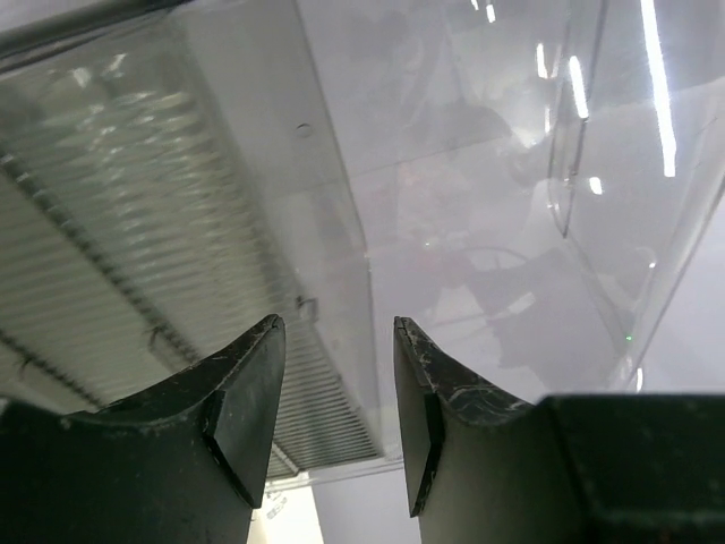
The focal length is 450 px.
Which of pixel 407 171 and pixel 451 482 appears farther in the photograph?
pixel 407 171

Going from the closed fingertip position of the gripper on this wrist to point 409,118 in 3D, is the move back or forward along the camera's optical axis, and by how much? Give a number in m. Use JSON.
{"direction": "forward", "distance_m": 0.157}

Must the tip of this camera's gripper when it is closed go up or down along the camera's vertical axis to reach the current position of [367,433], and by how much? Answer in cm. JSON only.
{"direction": "down", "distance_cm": 6.6}

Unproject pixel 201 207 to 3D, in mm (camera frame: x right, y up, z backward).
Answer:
(-43, 19, -124)

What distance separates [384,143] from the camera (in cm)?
31.7

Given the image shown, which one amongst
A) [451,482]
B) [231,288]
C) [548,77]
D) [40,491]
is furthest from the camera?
[548,77]

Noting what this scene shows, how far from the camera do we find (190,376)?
0.091 m

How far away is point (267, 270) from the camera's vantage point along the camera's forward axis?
0.465 ft

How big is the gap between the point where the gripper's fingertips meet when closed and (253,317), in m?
0.030

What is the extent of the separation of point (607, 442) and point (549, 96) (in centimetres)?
32.2

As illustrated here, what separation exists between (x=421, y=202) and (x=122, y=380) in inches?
9.68

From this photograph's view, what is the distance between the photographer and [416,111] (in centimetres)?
30.4

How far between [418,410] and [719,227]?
0.763 m

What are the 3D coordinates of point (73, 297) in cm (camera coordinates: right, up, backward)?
(-8.7, -0.7, -13.7)

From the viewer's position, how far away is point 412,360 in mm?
103

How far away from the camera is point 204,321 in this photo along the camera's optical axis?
0.501 ft

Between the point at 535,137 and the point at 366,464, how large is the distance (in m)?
0.250

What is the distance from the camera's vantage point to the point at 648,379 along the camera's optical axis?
629mm

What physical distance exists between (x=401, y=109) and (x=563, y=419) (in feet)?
0.967

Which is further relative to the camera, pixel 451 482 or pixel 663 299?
pixel 663 299

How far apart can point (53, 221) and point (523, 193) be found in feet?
1.034

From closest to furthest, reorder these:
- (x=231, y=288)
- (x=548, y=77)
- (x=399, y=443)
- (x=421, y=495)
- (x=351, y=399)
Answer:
(x=421, y=495), (x=231, y=288), (x=351, y=399), (x=399, y=443), (x=548, y=77)

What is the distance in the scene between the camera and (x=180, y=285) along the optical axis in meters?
0.140

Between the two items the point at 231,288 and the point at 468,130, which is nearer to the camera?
the point at 231,288

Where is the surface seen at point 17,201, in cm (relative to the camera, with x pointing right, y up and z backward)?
(-8.7, 1.9, -11.4)

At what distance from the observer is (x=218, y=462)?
0.278 ft

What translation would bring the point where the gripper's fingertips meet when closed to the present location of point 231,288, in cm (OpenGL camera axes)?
(-3.4, 1.3, 0.5)
